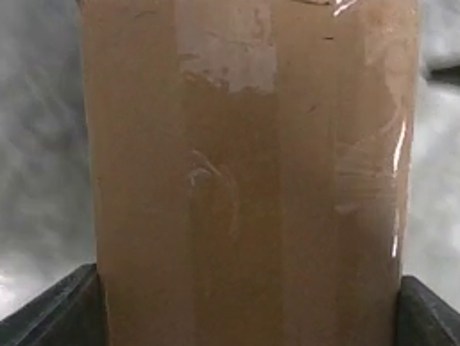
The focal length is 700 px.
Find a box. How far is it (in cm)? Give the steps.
Pixel: (249, 99)
Endpoints: (98, 242), (400, 248)
Apparent size = √((400 - 98)² + (248 - 242)²) = 302 px
Actual size ≈ 5.7 cm
Depth = focal length · actual size / apparent size = 700 · 5.7 / 302 = 13.2 cm
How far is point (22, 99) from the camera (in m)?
0.205
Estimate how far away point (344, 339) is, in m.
0.136
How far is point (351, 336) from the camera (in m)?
0.135
